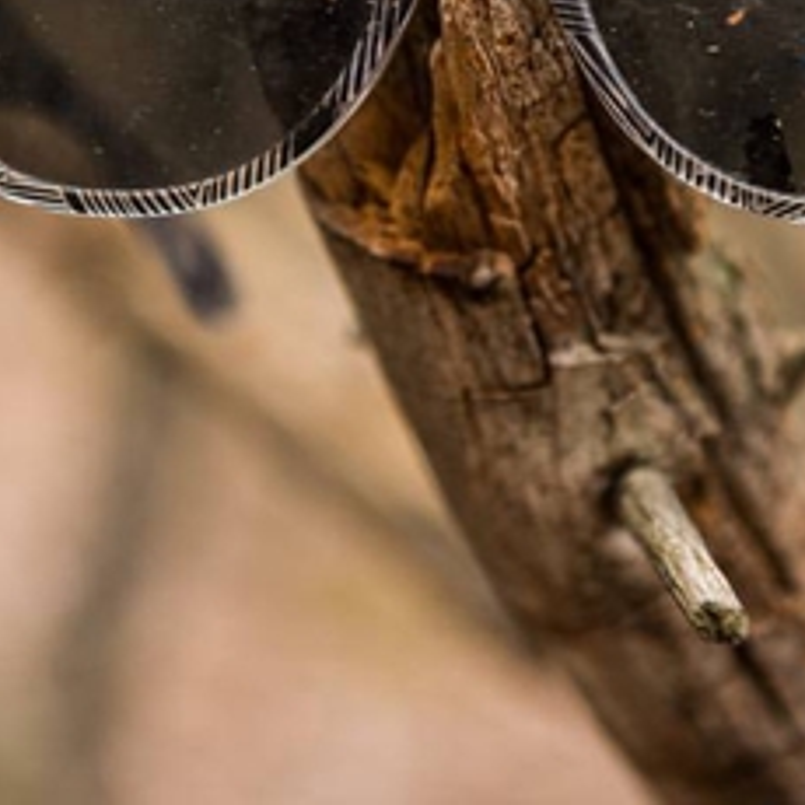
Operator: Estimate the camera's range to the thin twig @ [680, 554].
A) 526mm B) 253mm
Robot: B
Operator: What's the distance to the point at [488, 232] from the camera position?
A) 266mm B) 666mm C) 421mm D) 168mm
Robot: A
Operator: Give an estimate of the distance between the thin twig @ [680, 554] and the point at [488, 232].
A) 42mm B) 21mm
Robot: A
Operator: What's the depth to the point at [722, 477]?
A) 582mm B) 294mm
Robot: B
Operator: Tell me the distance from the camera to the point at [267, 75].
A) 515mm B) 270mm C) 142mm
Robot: B
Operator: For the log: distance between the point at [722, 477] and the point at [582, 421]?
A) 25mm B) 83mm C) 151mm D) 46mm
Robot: A
